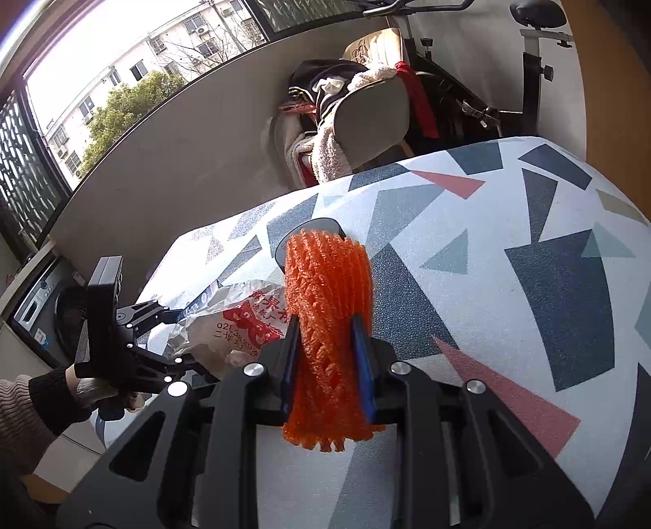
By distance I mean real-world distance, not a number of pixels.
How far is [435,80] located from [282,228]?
911 mm

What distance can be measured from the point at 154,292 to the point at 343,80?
87.7 cm

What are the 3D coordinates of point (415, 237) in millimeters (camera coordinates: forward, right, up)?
(260, 98, 26)

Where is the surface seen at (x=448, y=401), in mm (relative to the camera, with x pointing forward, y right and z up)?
(65, 40, -45)

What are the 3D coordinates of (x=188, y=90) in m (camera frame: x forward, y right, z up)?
(0.820, -0.630, 0.778)

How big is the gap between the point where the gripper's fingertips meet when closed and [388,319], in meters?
0.09

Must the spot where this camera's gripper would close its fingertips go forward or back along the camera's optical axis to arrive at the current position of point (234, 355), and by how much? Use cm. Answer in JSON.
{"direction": "forward", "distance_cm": 5.1}

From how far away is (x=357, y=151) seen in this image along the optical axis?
0.73 m

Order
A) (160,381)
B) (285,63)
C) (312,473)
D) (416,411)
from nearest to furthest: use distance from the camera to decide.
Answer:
(416,411), (312,473), (160,381), (285,63)

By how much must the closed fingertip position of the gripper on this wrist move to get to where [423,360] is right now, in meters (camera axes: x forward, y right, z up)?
(0.035, 0.071, -0.037)

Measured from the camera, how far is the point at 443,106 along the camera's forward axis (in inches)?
31.55

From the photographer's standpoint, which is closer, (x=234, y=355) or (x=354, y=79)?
(x=234, y=355)

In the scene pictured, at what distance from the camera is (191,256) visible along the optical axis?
0.52 meters

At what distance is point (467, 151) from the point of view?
0.34 meters

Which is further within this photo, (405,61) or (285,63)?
(285,63)

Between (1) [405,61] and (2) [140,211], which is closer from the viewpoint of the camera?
(1) [405,61]

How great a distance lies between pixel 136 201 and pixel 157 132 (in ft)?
1.15

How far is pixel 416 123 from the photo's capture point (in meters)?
0.81

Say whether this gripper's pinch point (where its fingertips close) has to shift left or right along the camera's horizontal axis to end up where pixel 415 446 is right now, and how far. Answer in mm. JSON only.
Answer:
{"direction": "right", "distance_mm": 20}

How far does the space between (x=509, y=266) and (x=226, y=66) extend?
127.9 cm

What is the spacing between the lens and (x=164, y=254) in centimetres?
112.9

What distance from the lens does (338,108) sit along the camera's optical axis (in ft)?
2.05

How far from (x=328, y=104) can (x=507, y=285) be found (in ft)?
2.67

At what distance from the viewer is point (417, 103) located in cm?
72.5

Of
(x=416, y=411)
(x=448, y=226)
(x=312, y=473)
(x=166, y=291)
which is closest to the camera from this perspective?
(x=416, y=411)

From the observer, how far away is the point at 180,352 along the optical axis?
18.4 cm

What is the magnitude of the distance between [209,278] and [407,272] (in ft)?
1.08
